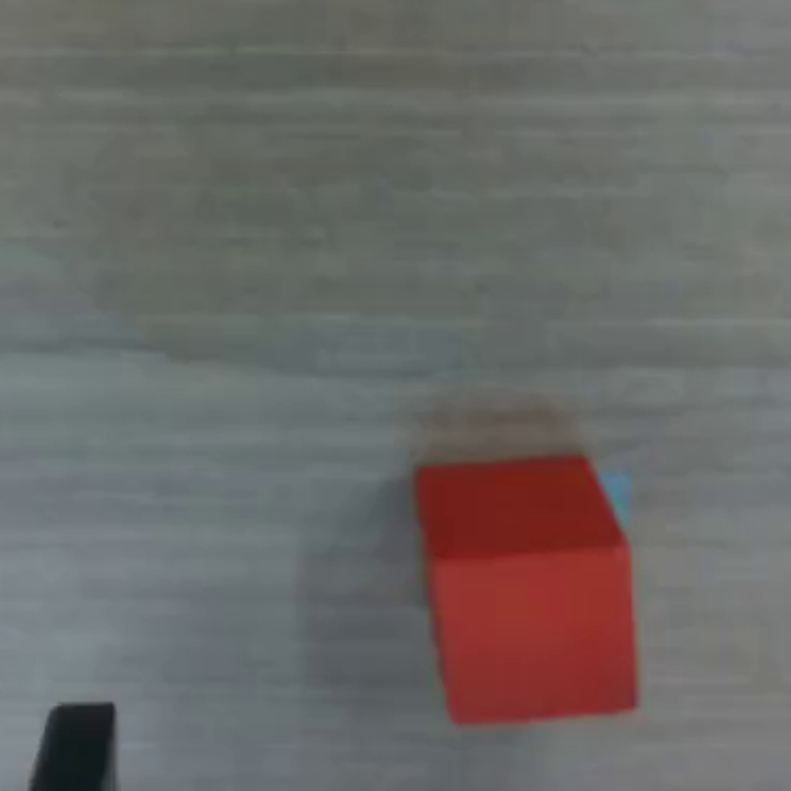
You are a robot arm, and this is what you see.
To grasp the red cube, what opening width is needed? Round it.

1 in.

